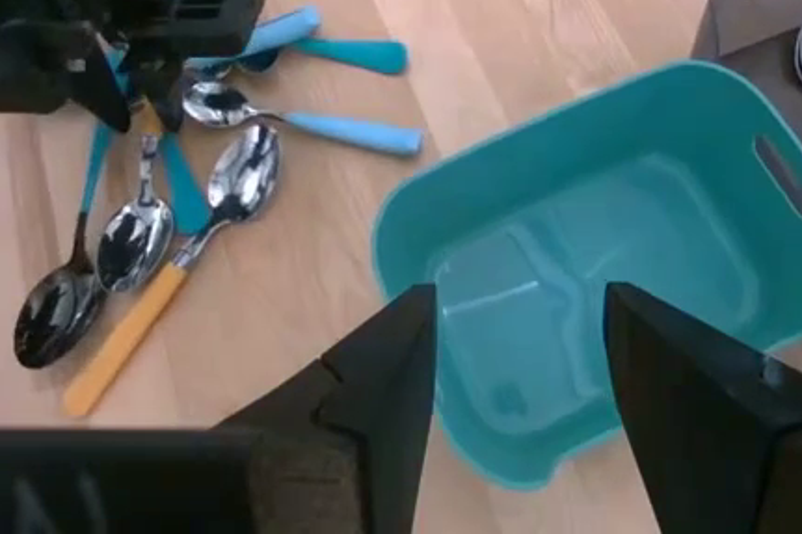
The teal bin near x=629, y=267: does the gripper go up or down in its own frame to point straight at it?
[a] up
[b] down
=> [b]
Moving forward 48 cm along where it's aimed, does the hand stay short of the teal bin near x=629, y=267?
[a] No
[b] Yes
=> [a]
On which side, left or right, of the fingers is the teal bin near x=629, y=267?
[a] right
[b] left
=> [a]
